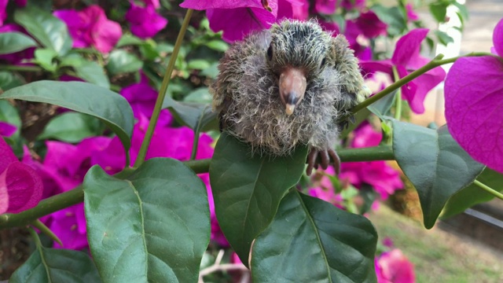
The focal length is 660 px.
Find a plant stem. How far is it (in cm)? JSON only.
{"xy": [163, 92], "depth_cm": 30.6}
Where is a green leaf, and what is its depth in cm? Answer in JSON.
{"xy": [249, 189], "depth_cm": 28.1}
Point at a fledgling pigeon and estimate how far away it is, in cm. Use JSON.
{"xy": [288, 90], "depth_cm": 26.8}
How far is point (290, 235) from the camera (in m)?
0.295
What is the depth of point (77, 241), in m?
0.393
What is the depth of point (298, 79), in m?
0.273
